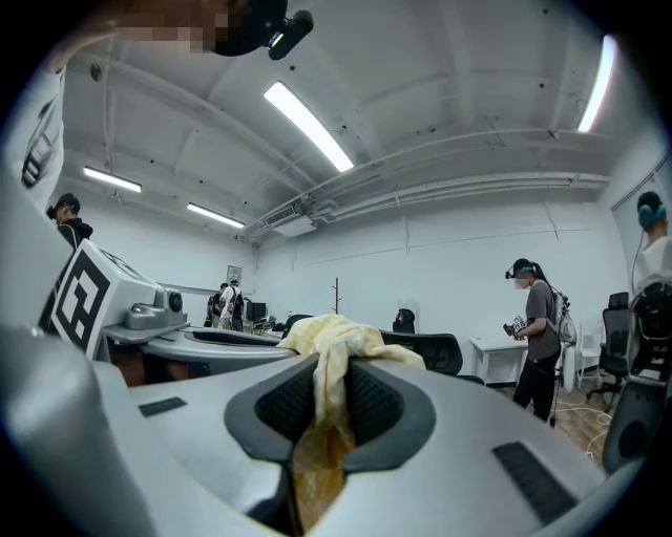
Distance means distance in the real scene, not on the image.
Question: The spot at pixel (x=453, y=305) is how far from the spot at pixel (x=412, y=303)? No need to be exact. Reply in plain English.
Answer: My estimate is 0.6 m.

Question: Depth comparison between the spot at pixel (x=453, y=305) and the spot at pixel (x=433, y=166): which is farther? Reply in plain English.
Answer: Looks like the spot at pixel (x=433, y=166).

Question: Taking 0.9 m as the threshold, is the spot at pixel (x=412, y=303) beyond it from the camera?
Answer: Yep

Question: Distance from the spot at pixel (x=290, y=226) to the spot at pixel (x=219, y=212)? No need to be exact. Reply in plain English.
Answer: About 1.7 m apart.

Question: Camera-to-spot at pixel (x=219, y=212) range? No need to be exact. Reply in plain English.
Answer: About 2.9 m.

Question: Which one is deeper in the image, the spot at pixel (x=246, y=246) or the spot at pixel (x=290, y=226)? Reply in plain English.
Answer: The spot at pixel (x=246, y=246) is deeper.

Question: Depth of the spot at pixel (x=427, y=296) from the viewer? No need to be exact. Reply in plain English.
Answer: It's roughly 2.1 m from the lens.

